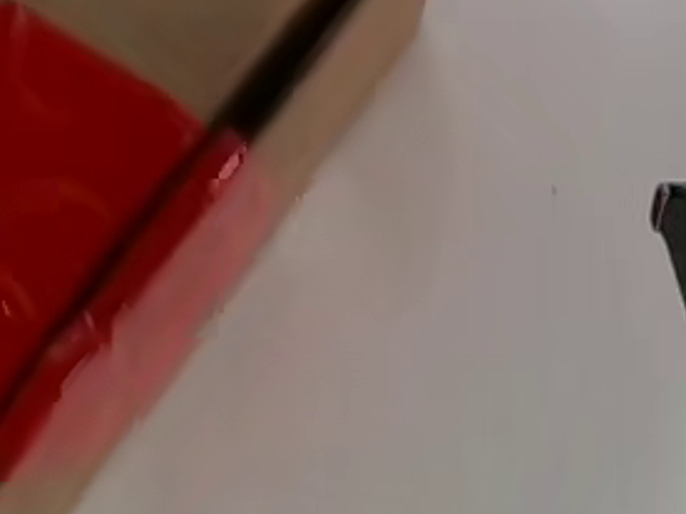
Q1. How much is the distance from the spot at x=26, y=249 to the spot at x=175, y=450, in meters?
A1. 0.061 m.

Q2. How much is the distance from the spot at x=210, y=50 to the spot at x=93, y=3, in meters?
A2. 0.017 m.

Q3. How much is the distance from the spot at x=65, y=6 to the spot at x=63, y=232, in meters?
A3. 0.031 m.

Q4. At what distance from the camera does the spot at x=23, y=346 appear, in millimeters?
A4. 109 mm.

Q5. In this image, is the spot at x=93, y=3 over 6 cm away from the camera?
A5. Yes.

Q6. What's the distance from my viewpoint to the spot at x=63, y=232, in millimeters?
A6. 112 mm.

